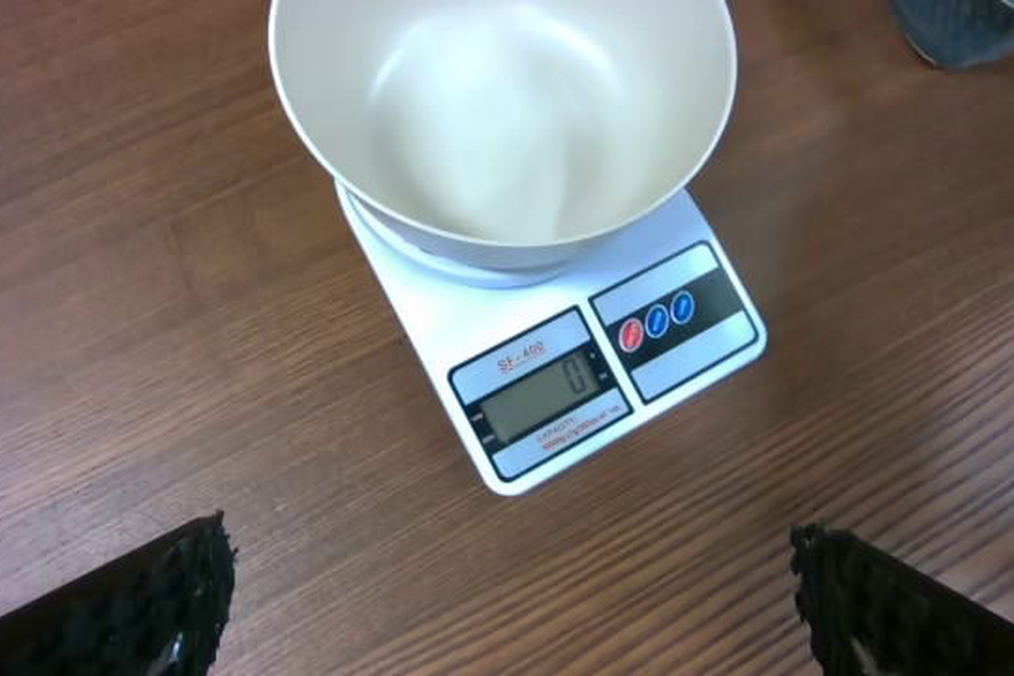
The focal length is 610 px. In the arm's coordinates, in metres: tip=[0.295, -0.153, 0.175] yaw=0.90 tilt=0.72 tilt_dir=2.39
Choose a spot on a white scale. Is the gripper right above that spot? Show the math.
White scale: at (568, 355)
Spot straight below the gripper: (495, 521)
Error right in the picture ≈ 0.030 m
Error up in the picture ≈ 0.073 m
Picture right, in the arm's axes = (cos(yaw), sin(yaw)) = (cos(0.90), sin(0.90)) = (0.622, 0.783)
Picture up, in the arm's axes = (-sin(yaw), cos(yaw)) = (-0.783, 0.622)
Move = error right × picture right + error up × picture up = 0.030 × (0.622, 0.783) + 0.073 × (-0.783, 0.622) = (-0.038, 0.069) m
New position = tip + move = (0.295, -0.153) + (-0.038, 0.069) = (0.257, -0.084) m
Distance to move = √((-0.038)² + 0.069²) = 0.079 m
Lined up (within 0.02 m)? 0.079 ≥ 0.02, so no
